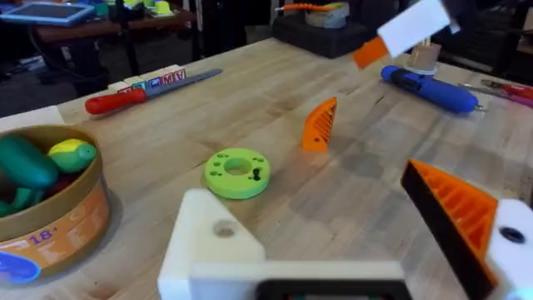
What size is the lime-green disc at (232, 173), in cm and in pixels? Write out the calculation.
Physical size ≈ 8.6 cm
Edge pixels: (204, 173), (269, 173)
Apparent size = 269 - 204 = 65 px
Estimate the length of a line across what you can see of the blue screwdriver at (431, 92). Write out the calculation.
Physical size ≈ 4.5 cm
Edge pixels: (429, 101), (436, 80)
Apparent size = sqrt((436 - 429)^2 + (101 - 80)^2) = 22 px
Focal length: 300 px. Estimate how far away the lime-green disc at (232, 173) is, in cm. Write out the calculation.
Depth = focal length * physical size / apparent size = 300 * 8.6 / 65 = 39.7 cm
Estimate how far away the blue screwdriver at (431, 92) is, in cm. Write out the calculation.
Depth = focal length * physical size / apparent size = 300 * 4.5 / 22 = 61.4 cm
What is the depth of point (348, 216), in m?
0.378
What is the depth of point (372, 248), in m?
0.341
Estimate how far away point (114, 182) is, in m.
0.404
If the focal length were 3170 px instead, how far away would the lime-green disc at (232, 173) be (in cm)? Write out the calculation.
Depth = focal length * physical size / apparent size = 3170 * 8.6 / 65 = 419.4 cm
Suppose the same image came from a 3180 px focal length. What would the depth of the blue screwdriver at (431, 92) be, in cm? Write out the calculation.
Depth = focal length * physical size / apparent size = 3180 * 4.5 / 22 = 650.5 cm
